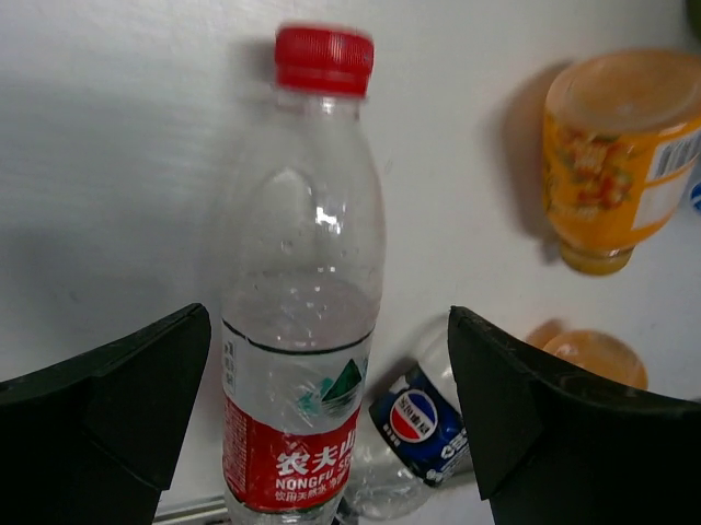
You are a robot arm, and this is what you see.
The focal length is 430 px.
Only counting the approach direction, the orange bottle at (621, 133) is forward of the fingertip plane by 66mm.
The gap from the gripper tips to the blue label at (420, 426) is around 111mm.
Lining my fingers up with the orange bottle at (621, 133) takes a sideways move of 115mm right.
